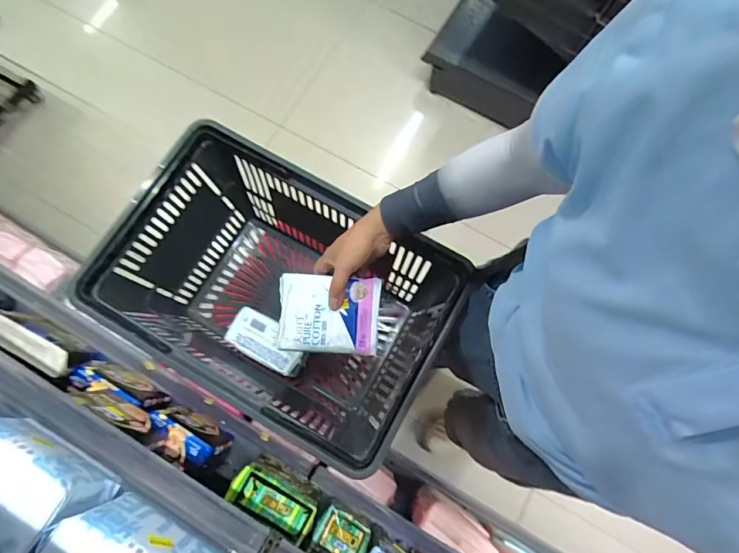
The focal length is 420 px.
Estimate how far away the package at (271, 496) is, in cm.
62.6
